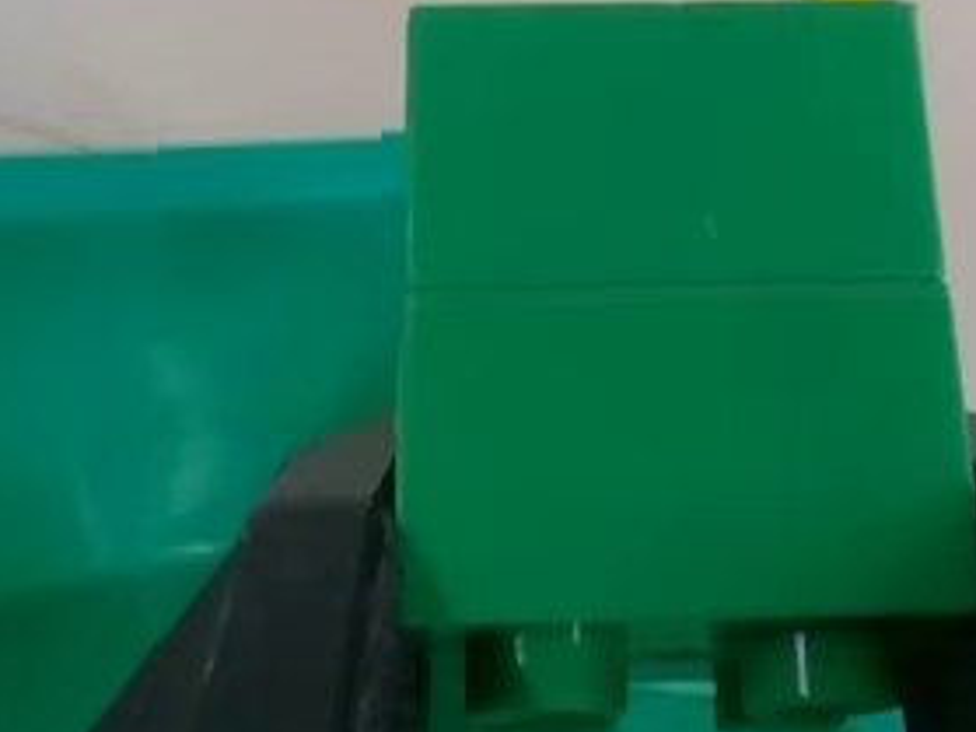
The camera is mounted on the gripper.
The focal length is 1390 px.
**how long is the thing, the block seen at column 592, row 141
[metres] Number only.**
0.032

